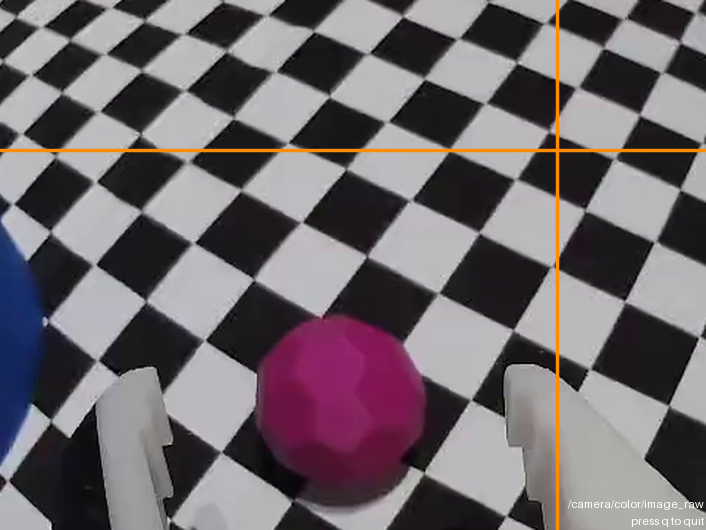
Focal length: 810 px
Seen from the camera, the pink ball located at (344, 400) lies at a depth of 5.6 inches.
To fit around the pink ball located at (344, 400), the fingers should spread 1.3 inches.
